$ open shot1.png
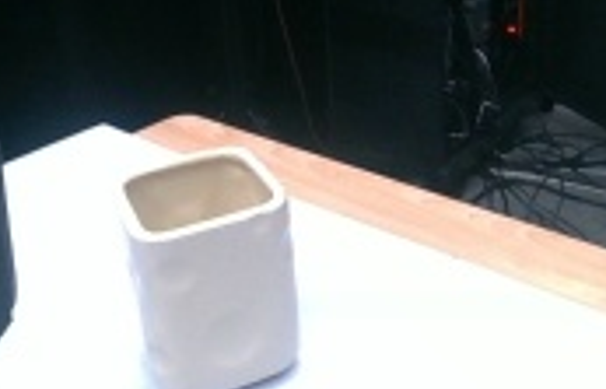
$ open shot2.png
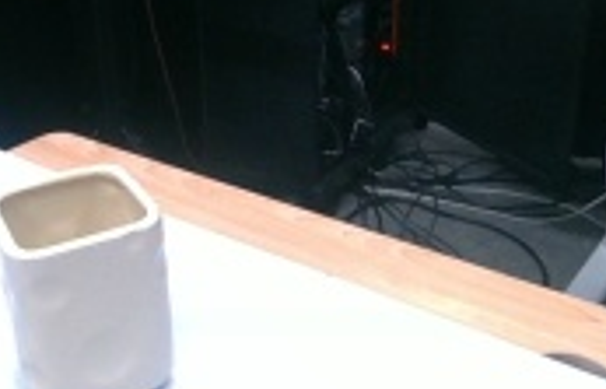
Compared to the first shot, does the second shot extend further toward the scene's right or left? right
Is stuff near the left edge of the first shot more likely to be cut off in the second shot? yes
